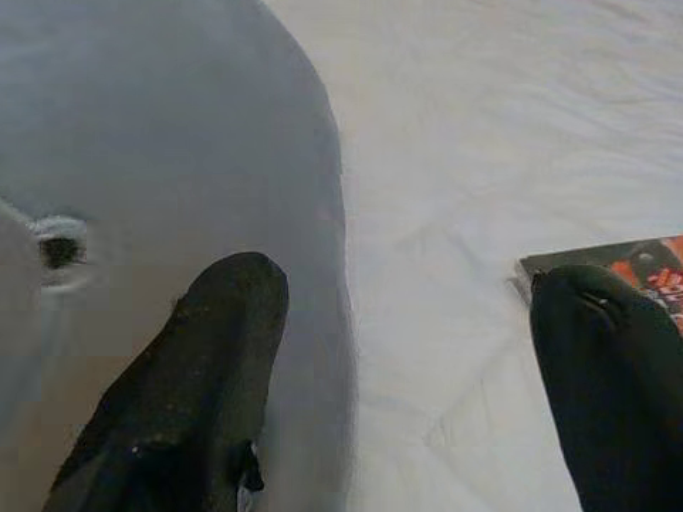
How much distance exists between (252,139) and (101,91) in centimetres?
5.1

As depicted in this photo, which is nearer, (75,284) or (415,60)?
(75,284)

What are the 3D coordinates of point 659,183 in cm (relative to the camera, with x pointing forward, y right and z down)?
(41.5, 23.7, -5.4)

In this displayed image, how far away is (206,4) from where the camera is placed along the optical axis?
0.686 ft

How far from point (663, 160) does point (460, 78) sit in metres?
0.194

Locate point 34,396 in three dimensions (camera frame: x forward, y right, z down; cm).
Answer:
(9.8, -5.1, 2.4)

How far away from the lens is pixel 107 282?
0.363 feet

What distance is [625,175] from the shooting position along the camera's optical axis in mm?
422

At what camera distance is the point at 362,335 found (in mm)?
299

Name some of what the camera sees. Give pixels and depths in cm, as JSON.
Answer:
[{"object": "grey pillow", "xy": [77, 114], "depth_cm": 12.9}]

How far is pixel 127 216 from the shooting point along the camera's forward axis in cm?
12.1

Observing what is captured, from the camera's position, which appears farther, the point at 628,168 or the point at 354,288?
the point at 628,168

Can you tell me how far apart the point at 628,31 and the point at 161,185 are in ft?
2.209

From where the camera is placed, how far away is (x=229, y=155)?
0.531 feet

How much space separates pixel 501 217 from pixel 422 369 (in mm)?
141

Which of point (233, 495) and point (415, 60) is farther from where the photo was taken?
point (415, 60)

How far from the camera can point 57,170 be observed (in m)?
0.117

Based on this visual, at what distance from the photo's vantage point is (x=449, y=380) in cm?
28.0
